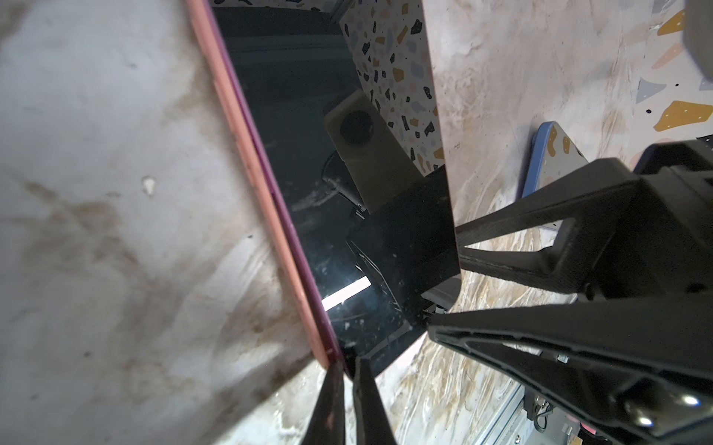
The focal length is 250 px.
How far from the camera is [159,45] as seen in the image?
60 mm

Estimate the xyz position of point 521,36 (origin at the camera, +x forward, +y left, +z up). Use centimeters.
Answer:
(15.4, -10.5, 11.3)

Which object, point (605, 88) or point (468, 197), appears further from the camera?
point (605, 88)

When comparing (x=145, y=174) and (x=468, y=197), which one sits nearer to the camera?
(x=145, y=174)

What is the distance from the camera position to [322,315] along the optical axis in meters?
0.085

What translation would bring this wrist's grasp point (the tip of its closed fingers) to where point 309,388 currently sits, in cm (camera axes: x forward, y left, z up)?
(1.2, 1.7, -1.0)

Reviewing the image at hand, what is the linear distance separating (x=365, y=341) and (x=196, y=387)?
57 mm

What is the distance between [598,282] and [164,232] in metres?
0.175

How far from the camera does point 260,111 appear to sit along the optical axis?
69 millimetres

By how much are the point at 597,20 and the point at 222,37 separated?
12.65 inches

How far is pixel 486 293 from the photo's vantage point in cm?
18.8

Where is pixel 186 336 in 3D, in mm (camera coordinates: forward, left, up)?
(75, 49, -29)

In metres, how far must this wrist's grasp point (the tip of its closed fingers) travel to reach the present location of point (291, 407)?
0.029

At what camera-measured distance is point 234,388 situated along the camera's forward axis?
8.7 cm

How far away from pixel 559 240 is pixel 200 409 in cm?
16.2

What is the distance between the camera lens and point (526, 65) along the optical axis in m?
0.164

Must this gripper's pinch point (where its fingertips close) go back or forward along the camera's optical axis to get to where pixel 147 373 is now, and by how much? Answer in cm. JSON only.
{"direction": "back", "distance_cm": 2.3}

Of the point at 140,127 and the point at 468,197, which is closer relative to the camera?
the point at 140,127

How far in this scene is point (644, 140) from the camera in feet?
1.413

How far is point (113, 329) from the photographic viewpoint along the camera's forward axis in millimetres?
65

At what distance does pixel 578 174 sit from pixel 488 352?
0.079 m

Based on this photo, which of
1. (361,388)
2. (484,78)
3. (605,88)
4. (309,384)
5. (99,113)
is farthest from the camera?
(605,88)

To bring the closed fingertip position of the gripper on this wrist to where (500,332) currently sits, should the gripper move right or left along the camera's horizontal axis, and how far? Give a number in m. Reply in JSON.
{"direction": "right", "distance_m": 0.053}

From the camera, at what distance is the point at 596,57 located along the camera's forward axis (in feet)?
0.772

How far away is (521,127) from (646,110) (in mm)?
450

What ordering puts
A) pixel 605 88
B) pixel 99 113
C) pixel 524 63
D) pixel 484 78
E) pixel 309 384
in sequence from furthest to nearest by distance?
pixel 605 88 → pixel 524 63 → pixel 484 78 → pixel 309 384 → pixel 99 113

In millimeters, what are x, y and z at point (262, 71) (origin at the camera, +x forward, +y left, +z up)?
(68, 24, 41)
